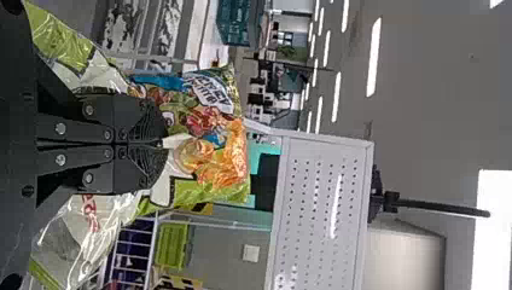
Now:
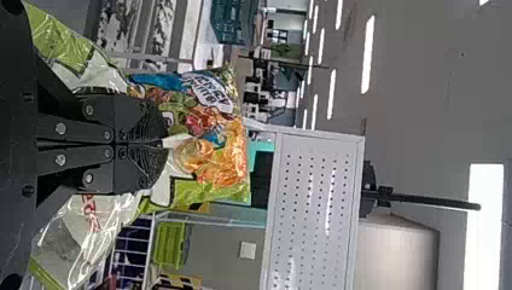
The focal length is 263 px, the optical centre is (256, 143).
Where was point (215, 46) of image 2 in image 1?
[220, 47]
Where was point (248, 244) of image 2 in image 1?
[251, 247]
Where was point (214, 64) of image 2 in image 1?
[219, 65]
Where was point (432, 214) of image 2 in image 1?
[439, 220]
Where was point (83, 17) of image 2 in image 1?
[90, 17]
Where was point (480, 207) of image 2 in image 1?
[489, 214]
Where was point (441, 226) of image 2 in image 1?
[448, 232]
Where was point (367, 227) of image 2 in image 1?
[372, 233]
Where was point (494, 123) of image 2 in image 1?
[504, 128]
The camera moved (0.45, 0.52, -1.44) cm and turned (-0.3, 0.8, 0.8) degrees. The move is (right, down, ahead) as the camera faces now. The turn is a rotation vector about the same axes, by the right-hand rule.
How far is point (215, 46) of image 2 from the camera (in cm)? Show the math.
Same point in image 1: (220, 47)
Lens distortion: small
Without the rotation = (220, 47) rotated by (0.3, -0.8, -0.8) degrees = (215, 46)
Parallax in x = 215 - 215 = 0 px, too small to triangulate
Depth by eye ~ 180.1 cm
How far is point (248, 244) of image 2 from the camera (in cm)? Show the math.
Same point in image 1: (251, 247)
Lens distortion: small
Without the rotation = (251, 247) rotated by (0.3, -0.8, -0.8) degrees = (249, 246)
Parallax in y = 246 - 244 = 2 px, too small to triangulate
Depth by eye ~ 215.3 cm
